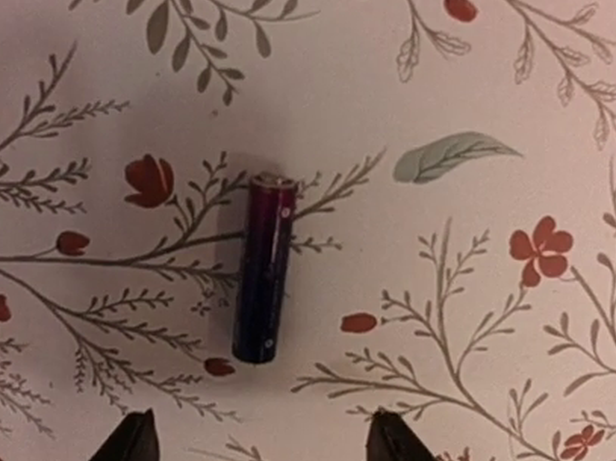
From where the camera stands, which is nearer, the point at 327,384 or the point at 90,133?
the point at 90,133

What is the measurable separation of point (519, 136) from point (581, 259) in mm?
40

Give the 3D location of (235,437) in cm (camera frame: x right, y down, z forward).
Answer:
(-1.9, 5.7, 13.3)

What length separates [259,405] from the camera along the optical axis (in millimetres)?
131

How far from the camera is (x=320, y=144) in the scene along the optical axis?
11.2 cm

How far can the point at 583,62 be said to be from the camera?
0.112 m

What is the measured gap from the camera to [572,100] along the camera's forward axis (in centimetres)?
11.4

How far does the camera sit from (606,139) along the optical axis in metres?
0.118

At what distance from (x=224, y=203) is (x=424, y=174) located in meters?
0.046

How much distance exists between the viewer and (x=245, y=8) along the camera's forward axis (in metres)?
0.102

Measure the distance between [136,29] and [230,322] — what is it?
0.234 ft

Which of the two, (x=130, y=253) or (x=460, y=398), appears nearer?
(x=130, y=253)

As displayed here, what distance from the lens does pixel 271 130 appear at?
11.0cm

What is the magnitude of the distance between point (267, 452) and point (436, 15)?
0.120m

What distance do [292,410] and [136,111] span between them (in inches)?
3.35

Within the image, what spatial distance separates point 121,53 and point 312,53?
1.64 inches

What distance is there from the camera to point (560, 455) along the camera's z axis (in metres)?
0.149

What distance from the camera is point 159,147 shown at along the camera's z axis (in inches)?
4.28

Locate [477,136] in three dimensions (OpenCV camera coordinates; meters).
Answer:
(0.040, -0.021, 0.115)

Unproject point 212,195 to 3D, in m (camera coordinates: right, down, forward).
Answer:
(-0.021, -0.008, 0.113)
